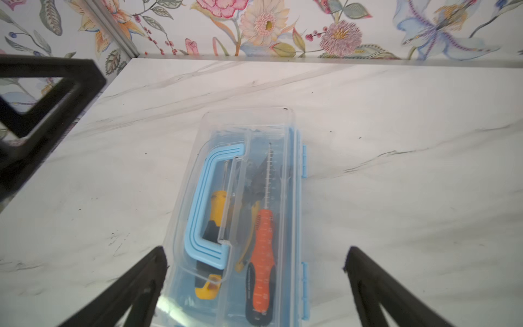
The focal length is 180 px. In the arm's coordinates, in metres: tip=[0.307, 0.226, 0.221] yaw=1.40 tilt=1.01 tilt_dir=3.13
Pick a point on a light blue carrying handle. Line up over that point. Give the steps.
Light blue carrying handle: pixel (209, 252)
Spot straight below the gripper: (286, 264)
Gap right in the image ≈ -0.068 m
Gap up in the image ≈ 0.010 m
Image right, in the arm's axes = (cos(yaw), sin(yaw)) = (cos(1.40), sin(1.40)) = (0.170, 0.985)
Image up, in the arm's axes = (-sin(yaw), cos(yaw)) = (-0.985, 0.170)
Move = gap right × image right + gap up × image up = -0.068 × (0.170, 0.985) + 0.010 × (-0.985, 0.170) = (-0.021, -0.065) m
New position = tip + move = (0.307, 0.226) + (-0.021, -0.065) = (0.286, 0.161) m
Distance to move = √((-0.021)² + (-0.065)²) = 0.068 m
Lined up before the move (within 0.02 m)? 0.068 ≥ 0.02, so no
